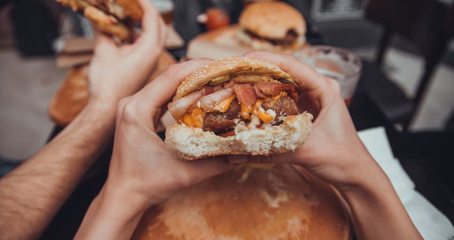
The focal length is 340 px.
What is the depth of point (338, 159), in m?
0.270
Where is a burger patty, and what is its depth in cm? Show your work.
Pixel: (235, 116)
Edges: (203, 124), (295, 104)
Apparent size = √((295 − 203)² + (124 − 104)²) = 94 px
Real size ≈ 7.5 cm
Depth = focal length × real size / apparent size = 340 × 7.5 / 94 = 27.1 cm
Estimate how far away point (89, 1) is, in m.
0.390
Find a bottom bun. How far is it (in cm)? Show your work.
Pixel: (240, 140)
Edges: (166, 144), (310, 133)
Apparent size = √((310 − 166)² + (144 − 133)²) = 144 px
Real size ≈ 10.3 cm
Depth = focal length × real size / apparent size = 340 × 10.3 / 144 = 24.3 cm
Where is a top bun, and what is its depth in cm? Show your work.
Pixel: (229, 69)
Edges: (180, 84), (288, 73)
Apparent size = √((288 − 180)² + (84 − 73)²) = 109 px
Real size ≈ 8.3 cm
Depth = focal length × real size / apparent size = 340 × 8.3 / 109 = 25.9 cm
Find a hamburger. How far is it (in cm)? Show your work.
Pixel: (236, 111)
Edges: (173, 117), (309, 113)
Apparent size = √((309 − 173)² + (117 − 113)²) = 136 px
Real size ≈ 10.5 cm
Depth = focal length × real size / apparent size = 340 × 10.5 / 136 = 26.2 cm
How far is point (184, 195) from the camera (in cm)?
32.4
